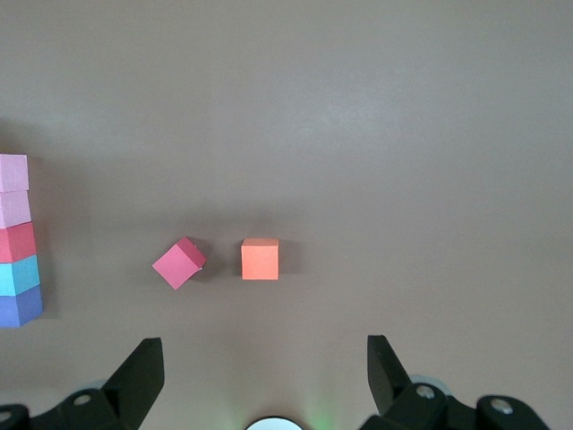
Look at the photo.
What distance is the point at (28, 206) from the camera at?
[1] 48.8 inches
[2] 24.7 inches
2
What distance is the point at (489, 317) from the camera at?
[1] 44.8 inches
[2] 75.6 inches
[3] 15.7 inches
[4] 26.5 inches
4
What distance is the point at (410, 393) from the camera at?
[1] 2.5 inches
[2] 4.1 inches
2
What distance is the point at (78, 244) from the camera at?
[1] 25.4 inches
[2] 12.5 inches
1
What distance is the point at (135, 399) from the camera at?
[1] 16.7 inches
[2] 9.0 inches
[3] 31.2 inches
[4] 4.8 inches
4
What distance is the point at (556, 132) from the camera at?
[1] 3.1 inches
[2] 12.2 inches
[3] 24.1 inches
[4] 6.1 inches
3
